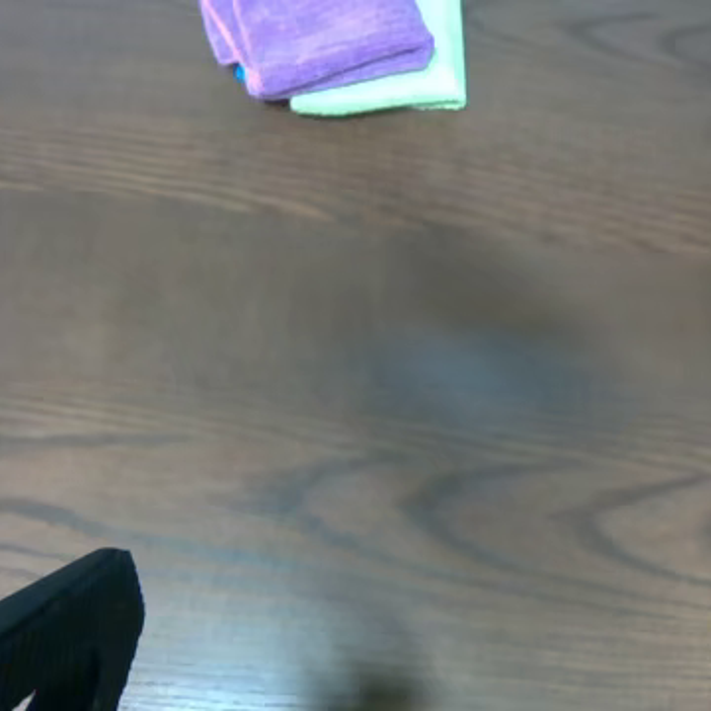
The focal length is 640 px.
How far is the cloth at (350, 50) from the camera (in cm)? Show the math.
True size ≈ 17.1 cm
Edges: (214, 50), (431, 50)
Apparent size = 431 - 214 = 217 px
Distance from the camera = focal length × true size / apparent size = 640 × 17.1 / 217 = 50.4 cm
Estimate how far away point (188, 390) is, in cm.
43.7
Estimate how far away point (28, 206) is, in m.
0.48
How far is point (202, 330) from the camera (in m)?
0.45
